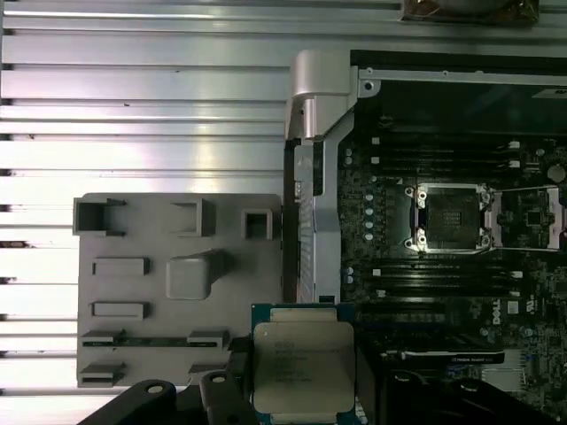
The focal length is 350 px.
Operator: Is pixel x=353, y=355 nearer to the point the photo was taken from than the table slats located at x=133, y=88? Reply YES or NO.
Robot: YES.
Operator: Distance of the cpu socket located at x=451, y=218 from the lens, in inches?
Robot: 14.7 inches.
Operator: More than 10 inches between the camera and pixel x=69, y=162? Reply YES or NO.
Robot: YES.
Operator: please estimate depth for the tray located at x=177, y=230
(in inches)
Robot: 15.0 inches.
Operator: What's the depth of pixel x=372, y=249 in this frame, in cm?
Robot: 37.2 centimetres.
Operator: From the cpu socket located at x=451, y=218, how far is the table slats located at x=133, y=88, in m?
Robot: 0.379 metres.
